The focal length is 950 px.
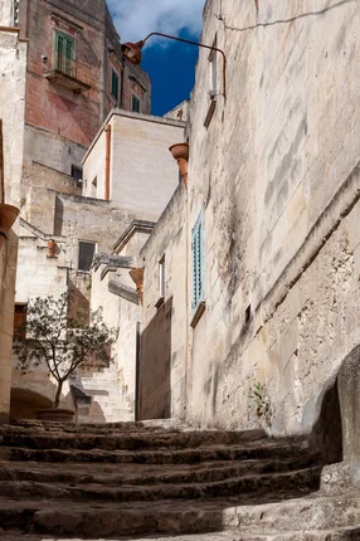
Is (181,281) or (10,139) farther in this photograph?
(10,139)

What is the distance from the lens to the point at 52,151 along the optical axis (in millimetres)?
40868

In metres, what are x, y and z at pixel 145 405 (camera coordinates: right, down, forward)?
(-0.62, 2.41, 17.00)

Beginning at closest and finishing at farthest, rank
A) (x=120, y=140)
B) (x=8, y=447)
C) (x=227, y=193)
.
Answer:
1. (x=8, y=447)
2. (x=227, y=193)
3. (x=120, y=140)

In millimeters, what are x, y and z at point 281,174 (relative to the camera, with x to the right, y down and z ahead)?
(919, -873, 8620)

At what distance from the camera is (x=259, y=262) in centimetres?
934

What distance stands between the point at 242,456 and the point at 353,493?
2.04 m

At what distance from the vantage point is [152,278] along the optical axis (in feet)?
55.7

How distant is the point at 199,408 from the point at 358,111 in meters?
6.41

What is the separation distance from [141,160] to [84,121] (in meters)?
8.60

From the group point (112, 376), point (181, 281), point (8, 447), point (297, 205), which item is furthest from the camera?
point (112, 376)

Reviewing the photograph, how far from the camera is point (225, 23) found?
11.9 meters

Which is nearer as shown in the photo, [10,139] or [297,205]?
[297,205]

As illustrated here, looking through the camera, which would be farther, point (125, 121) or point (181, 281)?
point (125, 121)

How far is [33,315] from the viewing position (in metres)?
25.4

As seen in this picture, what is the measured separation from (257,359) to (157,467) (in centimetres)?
249

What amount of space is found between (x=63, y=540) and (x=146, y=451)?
2997 millimetres

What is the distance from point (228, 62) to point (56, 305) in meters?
16.3

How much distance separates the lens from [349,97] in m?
6.67

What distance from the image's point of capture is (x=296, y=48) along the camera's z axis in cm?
835

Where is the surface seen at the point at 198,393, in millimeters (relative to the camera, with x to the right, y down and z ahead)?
(235, 1583, 12338)

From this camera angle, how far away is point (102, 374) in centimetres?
2389

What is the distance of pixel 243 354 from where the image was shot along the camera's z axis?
31.2 ft
